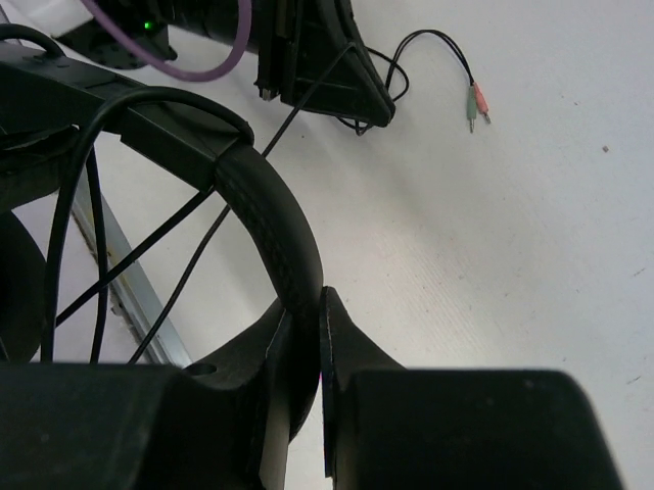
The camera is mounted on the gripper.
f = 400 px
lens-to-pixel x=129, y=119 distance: 9.2 centimetres.
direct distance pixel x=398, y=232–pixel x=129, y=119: 34.6 centimetres.
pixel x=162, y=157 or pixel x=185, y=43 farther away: Pixel x=185, y=43.
